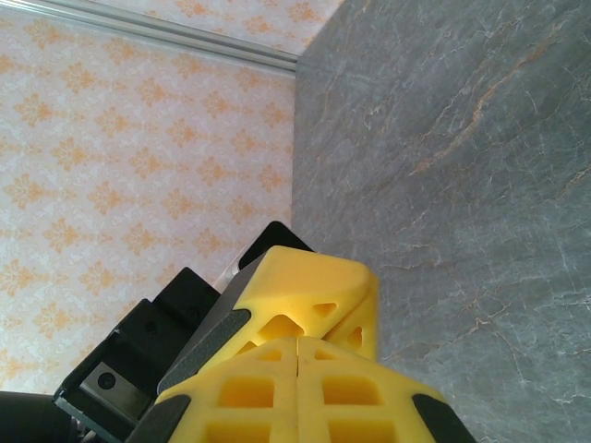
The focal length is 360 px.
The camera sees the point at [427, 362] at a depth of 13.9 in.
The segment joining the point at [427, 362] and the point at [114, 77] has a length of 27.4 in.
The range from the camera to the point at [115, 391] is 4.9 in.
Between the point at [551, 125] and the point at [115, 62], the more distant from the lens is the point at [115, 62].
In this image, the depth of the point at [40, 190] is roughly 23.9 in.
